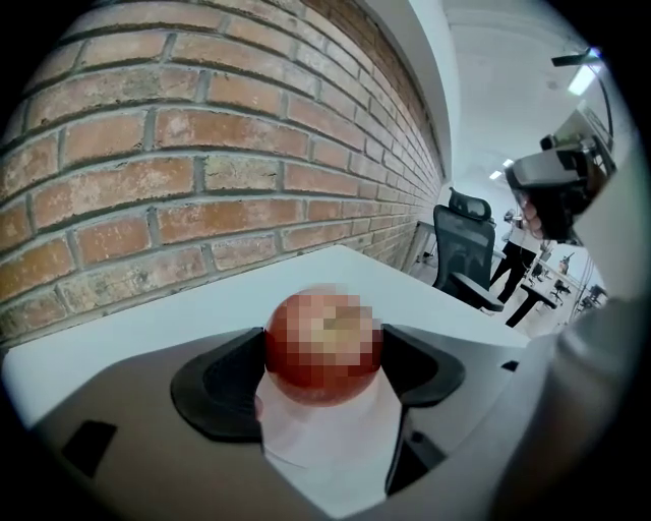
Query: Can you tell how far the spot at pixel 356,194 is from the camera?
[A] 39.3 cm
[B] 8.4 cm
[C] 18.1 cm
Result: A
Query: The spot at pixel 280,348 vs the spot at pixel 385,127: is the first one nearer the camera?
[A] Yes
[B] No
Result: A
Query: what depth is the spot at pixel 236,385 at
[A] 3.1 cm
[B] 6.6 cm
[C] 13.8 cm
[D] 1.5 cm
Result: B
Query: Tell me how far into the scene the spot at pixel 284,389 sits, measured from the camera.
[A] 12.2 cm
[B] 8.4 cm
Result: B
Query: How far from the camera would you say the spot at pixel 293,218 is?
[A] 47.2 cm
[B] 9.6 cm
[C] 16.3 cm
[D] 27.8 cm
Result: D
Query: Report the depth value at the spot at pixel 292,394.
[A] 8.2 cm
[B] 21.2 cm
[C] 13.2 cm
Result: A
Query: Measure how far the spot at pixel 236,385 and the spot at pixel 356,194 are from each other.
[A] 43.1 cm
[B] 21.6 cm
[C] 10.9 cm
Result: A
